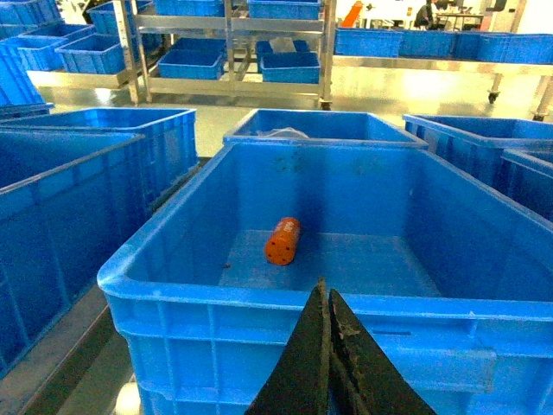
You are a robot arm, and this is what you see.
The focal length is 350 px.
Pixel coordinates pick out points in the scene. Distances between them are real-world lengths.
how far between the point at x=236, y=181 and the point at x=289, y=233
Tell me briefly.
Straight line: 12.7 cm.
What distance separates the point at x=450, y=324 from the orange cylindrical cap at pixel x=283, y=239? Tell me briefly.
33.6 cm
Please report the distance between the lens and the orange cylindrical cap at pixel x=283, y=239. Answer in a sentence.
It's roughly 49.9 cm from the lens.
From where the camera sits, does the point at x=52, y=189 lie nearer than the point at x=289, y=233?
Yep
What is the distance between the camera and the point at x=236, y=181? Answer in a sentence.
I'd say 56.3 cm.
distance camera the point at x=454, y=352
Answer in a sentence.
The depth is 17.0 cm.
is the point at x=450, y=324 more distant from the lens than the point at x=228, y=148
Nope
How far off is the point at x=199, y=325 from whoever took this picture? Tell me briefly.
Roughly 18.5 cm.
